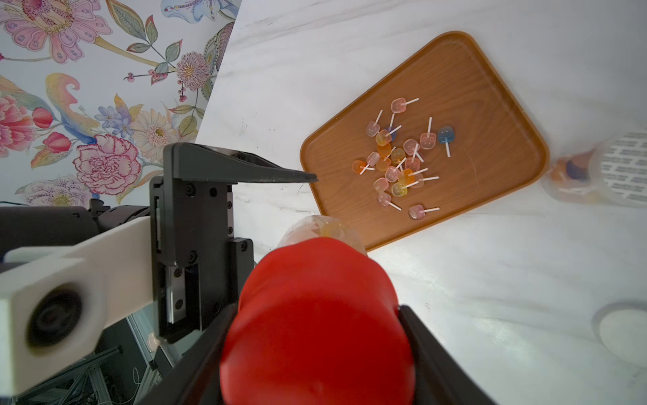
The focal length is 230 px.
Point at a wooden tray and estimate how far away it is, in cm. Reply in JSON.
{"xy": [497, 161], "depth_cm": 29.0}
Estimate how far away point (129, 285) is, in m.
0.136
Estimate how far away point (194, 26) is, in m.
0.572
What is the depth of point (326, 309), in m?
0.064
